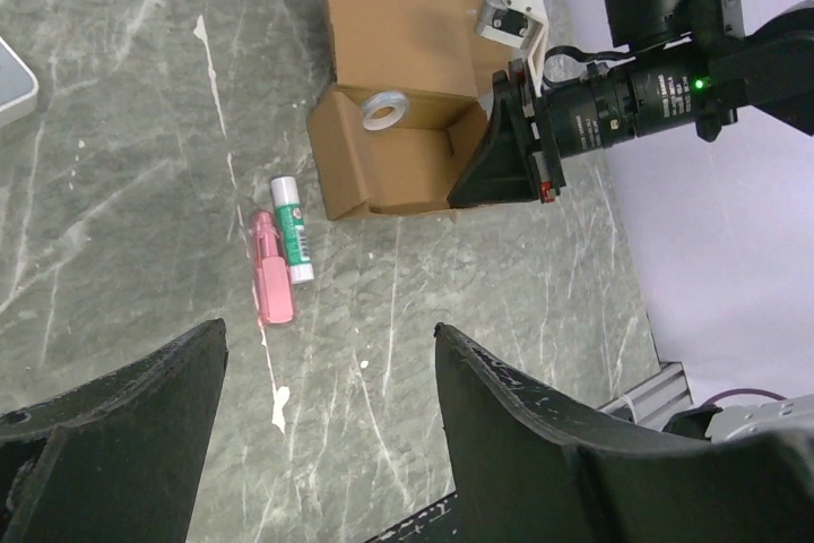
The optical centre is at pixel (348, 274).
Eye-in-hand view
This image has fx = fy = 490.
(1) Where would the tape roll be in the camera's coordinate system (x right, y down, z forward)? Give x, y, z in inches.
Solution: (1.4, -5.9, 16.3)
